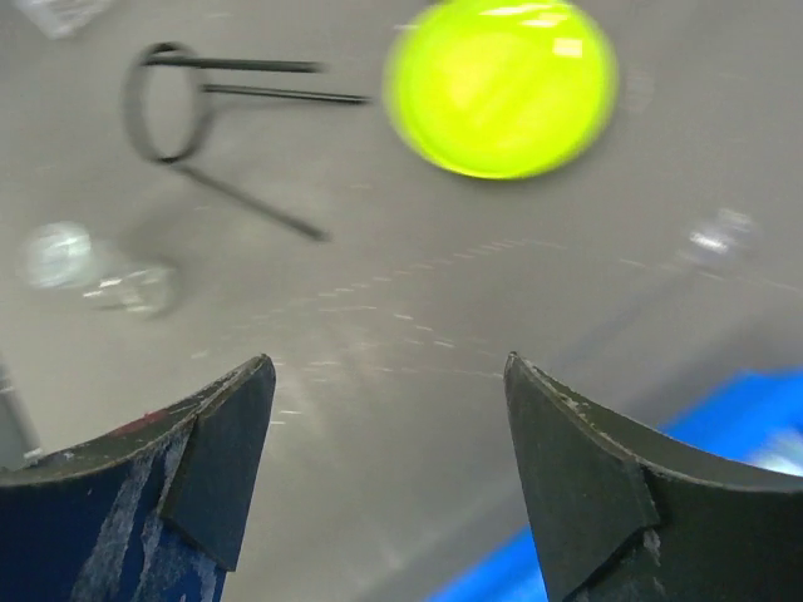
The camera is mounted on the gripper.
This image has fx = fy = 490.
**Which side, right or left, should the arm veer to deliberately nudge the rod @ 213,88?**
left

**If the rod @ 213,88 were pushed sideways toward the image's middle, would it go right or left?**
right

